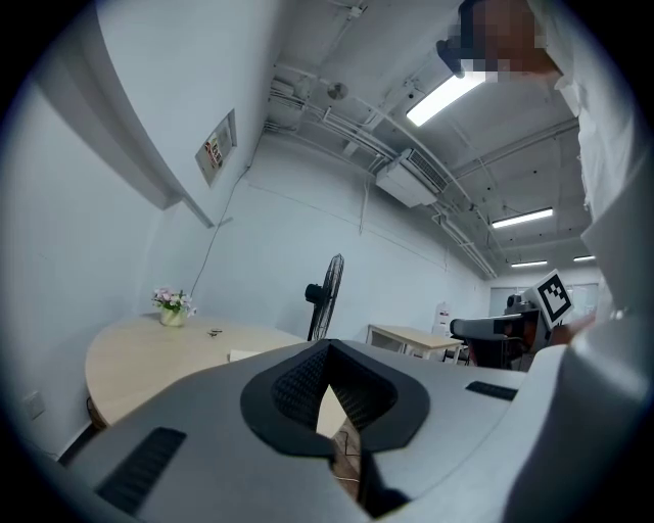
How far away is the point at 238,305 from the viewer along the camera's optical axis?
1.593 meters

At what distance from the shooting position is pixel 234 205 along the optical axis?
64.65 inches

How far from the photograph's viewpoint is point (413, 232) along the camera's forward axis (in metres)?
2.806

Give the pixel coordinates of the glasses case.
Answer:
(243, 357)

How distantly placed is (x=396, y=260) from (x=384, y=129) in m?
2.153

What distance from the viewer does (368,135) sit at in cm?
173.0

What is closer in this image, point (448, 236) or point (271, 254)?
point (271, 254)

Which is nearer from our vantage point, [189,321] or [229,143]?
[189,321]

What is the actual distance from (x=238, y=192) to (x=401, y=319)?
3.169 metres

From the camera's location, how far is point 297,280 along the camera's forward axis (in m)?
1.888

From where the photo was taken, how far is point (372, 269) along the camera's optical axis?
7.658 feet

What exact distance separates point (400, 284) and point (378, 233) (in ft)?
3.191

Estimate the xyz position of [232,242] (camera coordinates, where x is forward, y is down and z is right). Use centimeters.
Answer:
(162.6, -23.7, -112.2)

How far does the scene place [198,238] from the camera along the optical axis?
1247 mm

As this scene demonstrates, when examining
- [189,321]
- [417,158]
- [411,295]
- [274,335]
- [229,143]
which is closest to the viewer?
[189,321]

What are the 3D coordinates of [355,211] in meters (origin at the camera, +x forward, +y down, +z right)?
(2.306, -0.792, 0.417)

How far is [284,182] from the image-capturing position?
6.305ft

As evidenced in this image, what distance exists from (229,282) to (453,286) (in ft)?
15.436
